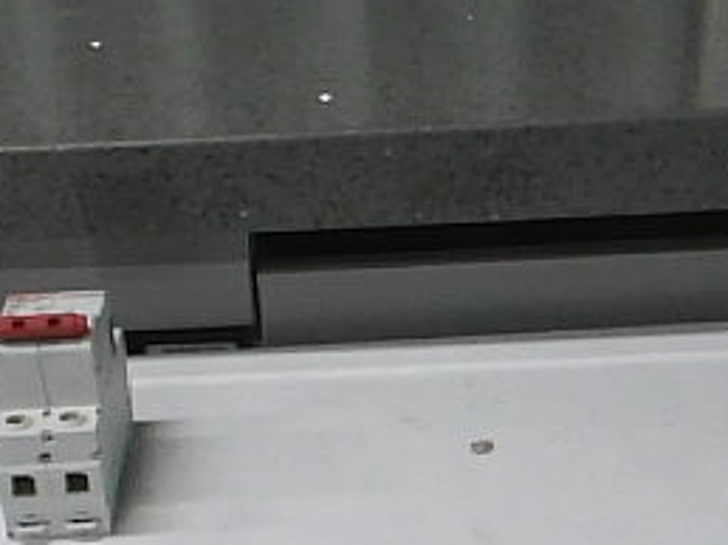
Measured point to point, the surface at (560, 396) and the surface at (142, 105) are 20.9cm apart.
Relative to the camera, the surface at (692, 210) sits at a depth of 55.1cm.
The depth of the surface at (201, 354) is 58.6cm.
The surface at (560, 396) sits 54.0cm from the camera.
